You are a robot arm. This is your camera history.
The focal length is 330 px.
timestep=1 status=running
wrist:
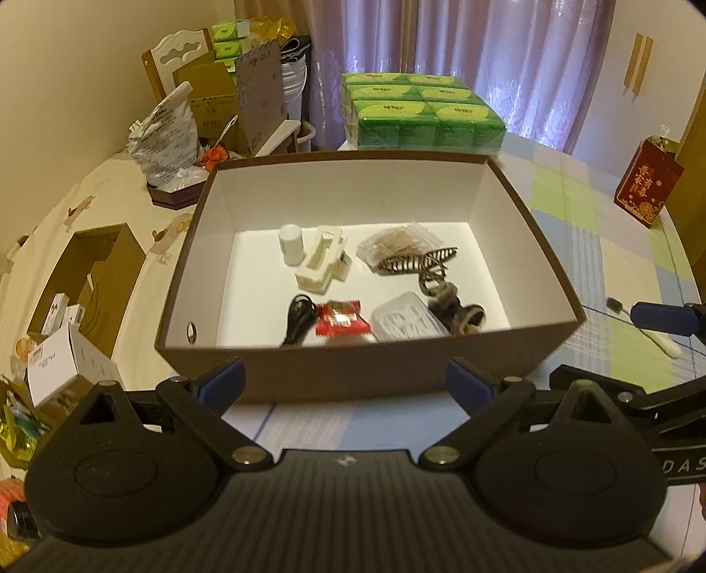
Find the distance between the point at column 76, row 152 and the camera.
Around 987 mm
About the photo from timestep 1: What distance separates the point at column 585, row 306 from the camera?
Around 362 mm
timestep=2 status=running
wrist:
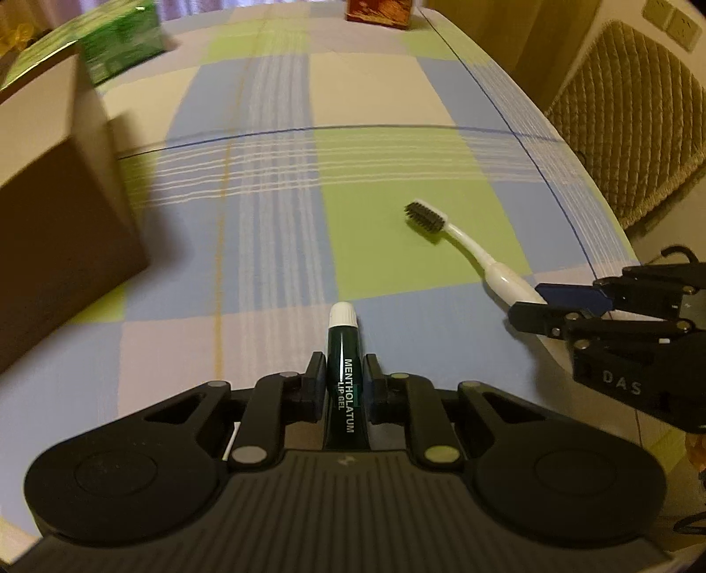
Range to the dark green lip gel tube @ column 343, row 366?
Around 141 mm
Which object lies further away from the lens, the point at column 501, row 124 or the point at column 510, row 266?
The point at column 501, row 124
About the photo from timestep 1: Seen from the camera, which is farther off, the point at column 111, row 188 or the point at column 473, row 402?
The point at column 111, row 188
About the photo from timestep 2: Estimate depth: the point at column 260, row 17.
Around 418 mm
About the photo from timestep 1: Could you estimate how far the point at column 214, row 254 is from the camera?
Around 347 mm
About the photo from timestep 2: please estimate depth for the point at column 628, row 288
Around 137 mm
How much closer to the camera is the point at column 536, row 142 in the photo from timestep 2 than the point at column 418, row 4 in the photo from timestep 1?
706 mm
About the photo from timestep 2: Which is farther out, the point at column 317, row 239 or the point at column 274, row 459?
The point at column 317, row 239
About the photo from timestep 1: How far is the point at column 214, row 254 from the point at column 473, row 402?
Around 316 mm
